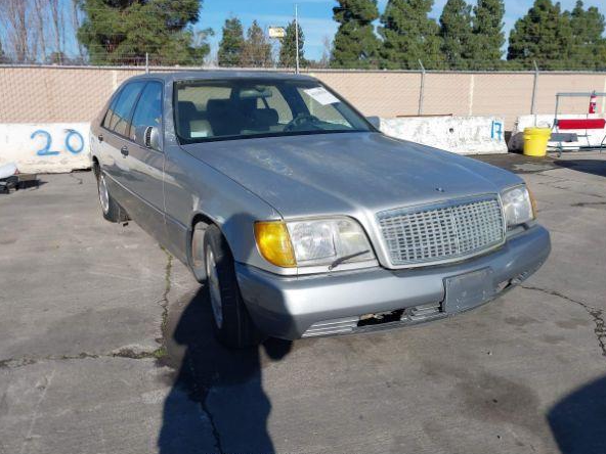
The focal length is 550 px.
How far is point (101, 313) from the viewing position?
3.86 metres

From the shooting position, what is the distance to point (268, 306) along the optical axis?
8.67ft

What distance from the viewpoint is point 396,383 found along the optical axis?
299 centimetres

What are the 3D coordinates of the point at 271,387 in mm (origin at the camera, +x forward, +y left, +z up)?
(2948, 167, -855)

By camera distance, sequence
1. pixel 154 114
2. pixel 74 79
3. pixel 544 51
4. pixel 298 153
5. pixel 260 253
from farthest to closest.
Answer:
1. pixel 544 51
2. pixel 74 79
3. pixel 154 114
4. pixel 298 153
5. pixel 260 253

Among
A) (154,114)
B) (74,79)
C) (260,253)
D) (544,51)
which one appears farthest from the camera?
(544,51)

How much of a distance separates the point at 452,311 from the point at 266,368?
3.54 feet

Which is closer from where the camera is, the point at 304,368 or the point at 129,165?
the point at 304,368

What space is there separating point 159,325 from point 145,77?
2.42 m

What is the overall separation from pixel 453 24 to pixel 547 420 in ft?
105

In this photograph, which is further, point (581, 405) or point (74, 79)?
point (74, 79)

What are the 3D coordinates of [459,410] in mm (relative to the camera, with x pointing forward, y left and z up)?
(2756, -774, -911)

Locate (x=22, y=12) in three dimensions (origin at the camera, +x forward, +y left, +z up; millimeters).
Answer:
(33362, 17192, 13119)

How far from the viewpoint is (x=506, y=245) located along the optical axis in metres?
3.18

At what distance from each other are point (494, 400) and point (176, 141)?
2568 mm

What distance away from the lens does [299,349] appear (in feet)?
11.0

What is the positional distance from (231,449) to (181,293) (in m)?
1.91

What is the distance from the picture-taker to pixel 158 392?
9.50ft

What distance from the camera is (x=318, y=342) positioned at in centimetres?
344

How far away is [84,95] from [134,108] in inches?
438

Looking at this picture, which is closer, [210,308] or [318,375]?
[318,375]

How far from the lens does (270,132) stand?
4.10 meters

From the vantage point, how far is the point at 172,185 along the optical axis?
3.70m
